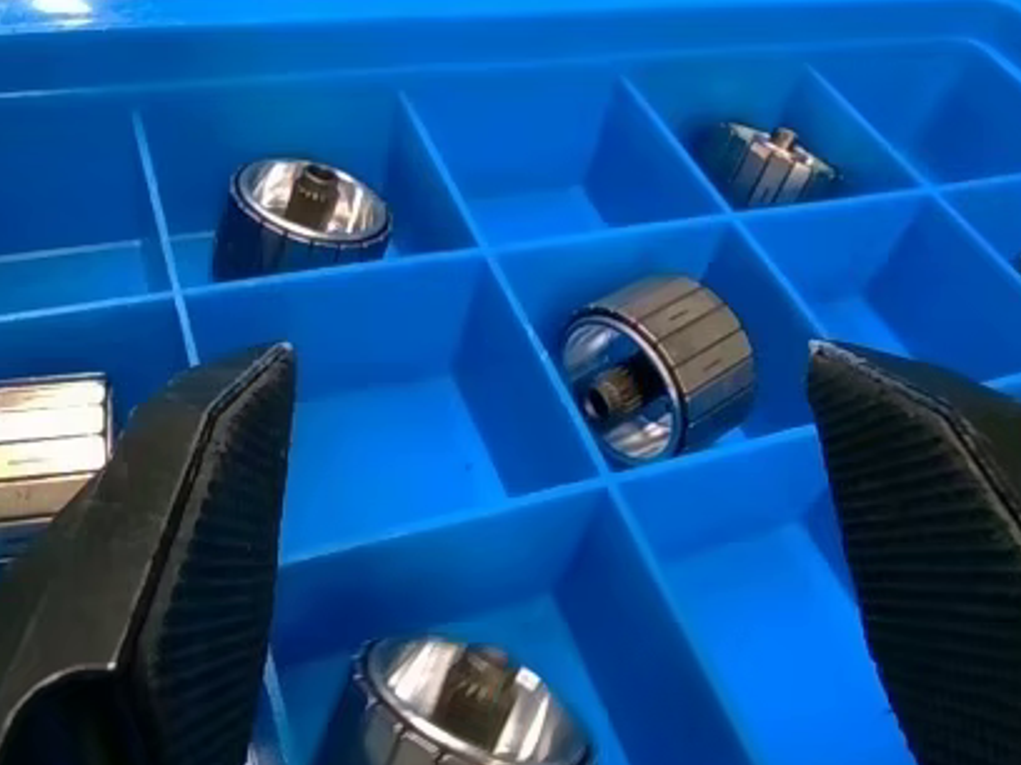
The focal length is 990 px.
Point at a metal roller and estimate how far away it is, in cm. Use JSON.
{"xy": [451, 756], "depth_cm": 11.8}
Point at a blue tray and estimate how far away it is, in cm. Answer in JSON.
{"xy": [61, 231], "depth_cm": 19.5}
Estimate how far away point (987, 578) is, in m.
0.071
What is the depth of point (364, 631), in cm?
14.6
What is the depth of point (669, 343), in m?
0.172
